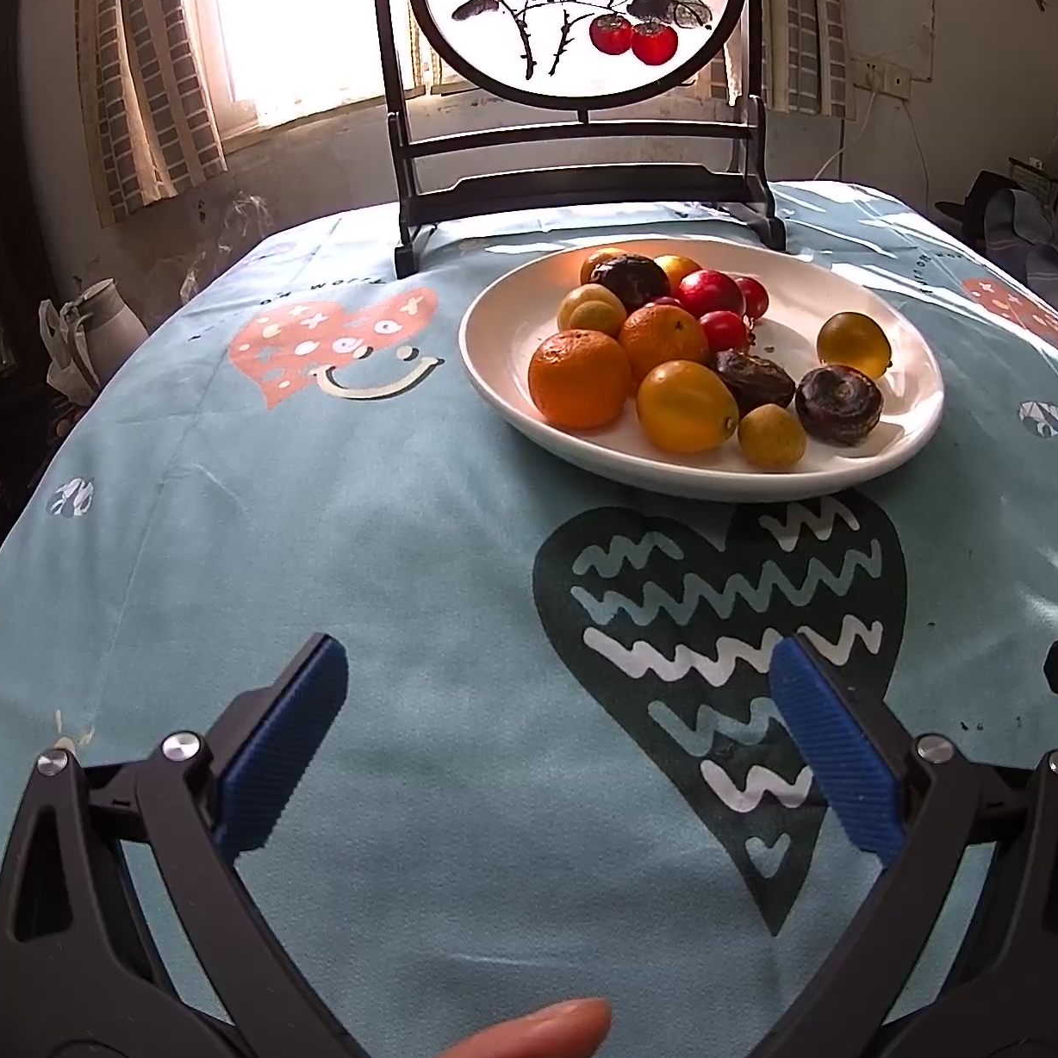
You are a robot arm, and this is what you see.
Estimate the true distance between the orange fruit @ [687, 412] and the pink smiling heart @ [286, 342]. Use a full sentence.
The distance from the orange fruit @ [687, 412] to the pink smiling heart @ [286, 342] is 27.7 centimetres.
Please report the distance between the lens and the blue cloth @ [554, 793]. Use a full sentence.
The z-distance from the camera to the blue cloth @ [554, 793] is 13.5 centimetres.
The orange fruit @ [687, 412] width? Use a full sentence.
The real width of the orange fruit @ [687, 412] is roughly 3.7 centimetres.
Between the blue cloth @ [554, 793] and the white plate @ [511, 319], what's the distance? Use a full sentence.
The distance from the blue cloth @ [554, 793] to the white plate @ [511, 319] is 24.9 centimetres.
